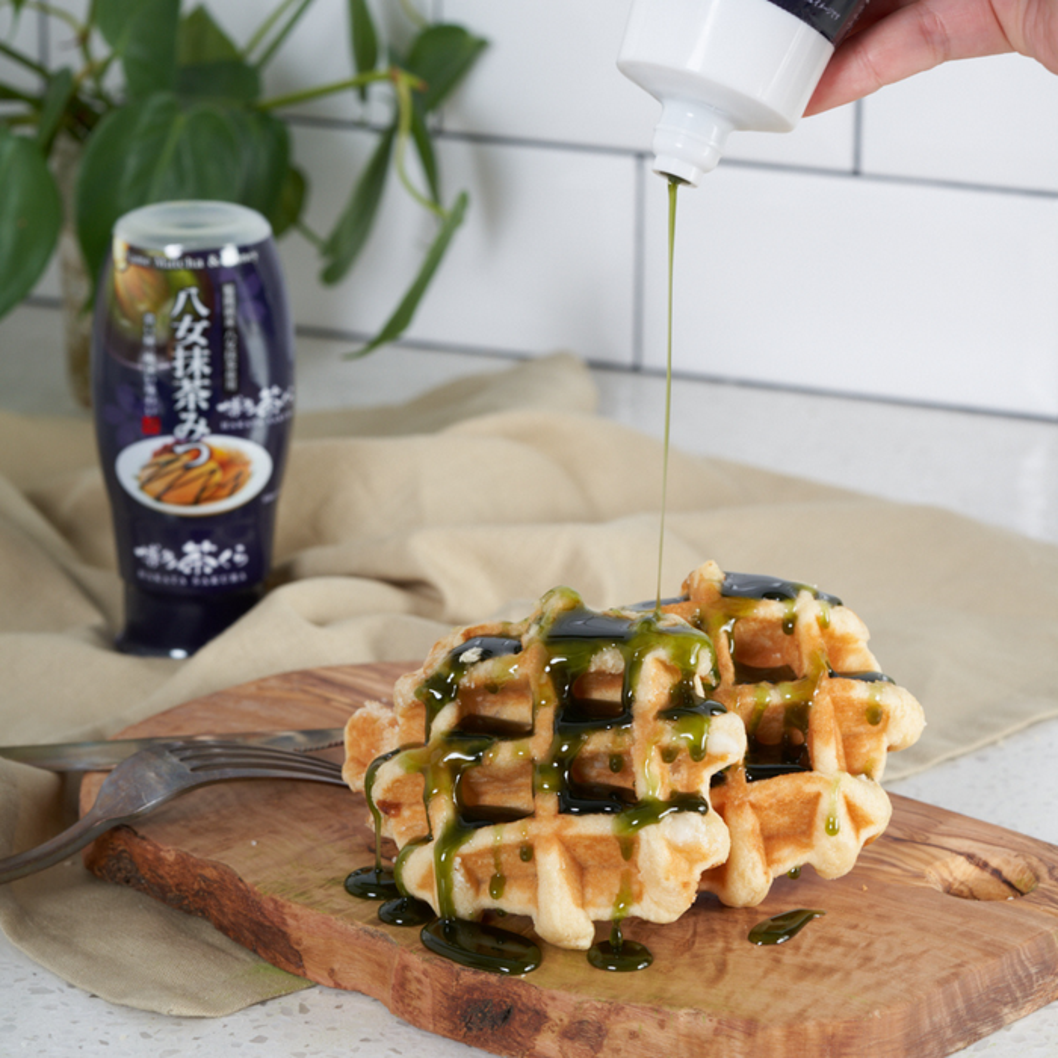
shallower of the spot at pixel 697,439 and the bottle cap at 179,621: The bottle cap at 179,621
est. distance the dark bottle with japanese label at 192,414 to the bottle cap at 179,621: 8.0 cm
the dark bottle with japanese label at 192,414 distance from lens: 76.6 cm
